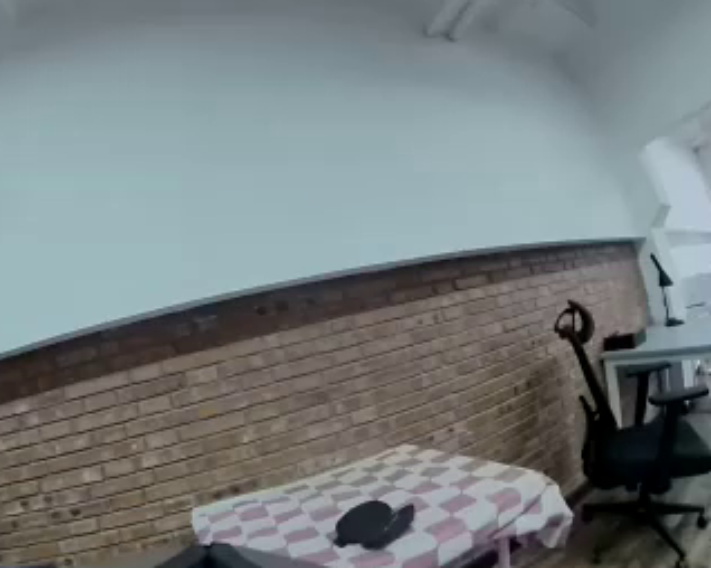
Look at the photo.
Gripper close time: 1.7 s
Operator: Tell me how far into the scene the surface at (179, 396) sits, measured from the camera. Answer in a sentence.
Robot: The surface at (179, 396) sits about 93.8 cm away.
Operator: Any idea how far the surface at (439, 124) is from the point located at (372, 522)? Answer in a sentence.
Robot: It comes to 167.1 cm.
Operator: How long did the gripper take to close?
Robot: 1.7 s
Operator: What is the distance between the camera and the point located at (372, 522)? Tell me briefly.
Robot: 63.1 cm, roughly.
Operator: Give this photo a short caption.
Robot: Office corner with a brick wall
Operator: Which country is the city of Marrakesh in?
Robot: Morocco
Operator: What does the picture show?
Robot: A room with a brick and pale painted wall, a dark cap on a checkered tablecloth, and a black office chair by a desk on the right.
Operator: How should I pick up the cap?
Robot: Grip it gently by the brim and lift it straight up so it keeps its shape.
